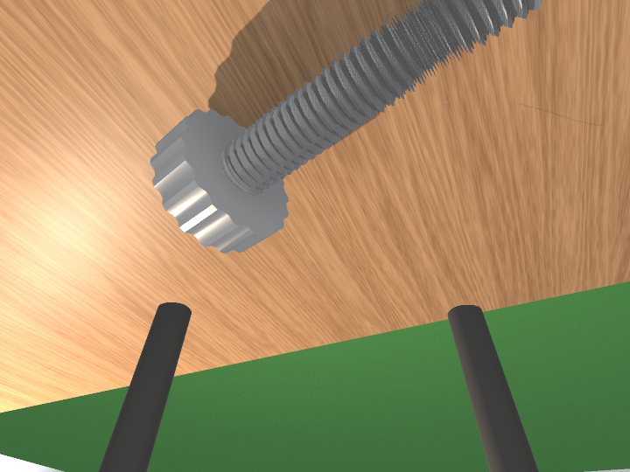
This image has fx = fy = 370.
Input: How much farther off is pixel (234, 383) than the bolt at (318, 114)?
A. 5239 mm
B. 3311 mm
C. 2092 mm
Output: C.
Input: From this vantage point, how far off is pixel (384, 241)?
A. 852 mm
B. 182 mm
C. 394 mm
Output: B.
Input: Camera-to-pixel (206, 42) range?
A. 119 mm
B. 55 mm
Output: A.
Input: At what distance from the camera does pixel (168, 72) appear?
A. 44 mm
B. 126 mm
C. 75 mm
Output: B.
Input: Need depth of pixel (458, 411) from the camera.
A. 2396 mm
B. 1489 mm
Output: A.
Input: Give the 3D distance separating the bolt at (318, 114) and pixel (458, 411).
A. 270 mm
B. 1266 mm
C. 2739 mm
D. 585 mm
Output: C.
Input: Compute the depth of pixel (327, 136) in camera coordinates.
A. 106 mm
B. 57 mm
Output: A.
